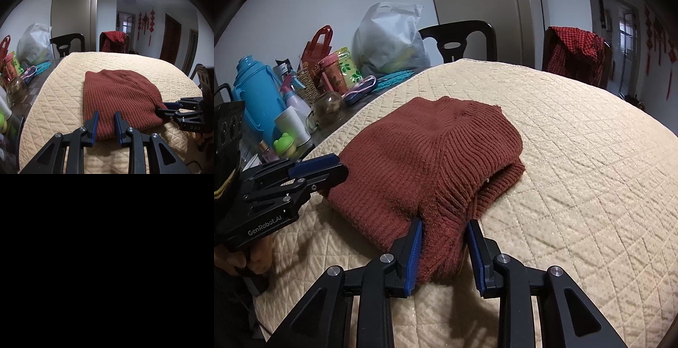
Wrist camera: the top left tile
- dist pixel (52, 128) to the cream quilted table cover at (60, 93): 10.9cm
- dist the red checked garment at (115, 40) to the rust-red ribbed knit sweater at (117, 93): 94.4cm
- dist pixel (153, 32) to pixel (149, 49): 65.3cm
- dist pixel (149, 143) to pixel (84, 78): 26.6cm
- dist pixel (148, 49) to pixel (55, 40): 280.7cm
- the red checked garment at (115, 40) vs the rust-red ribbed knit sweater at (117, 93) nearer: the rust-red ribbed knit sweater
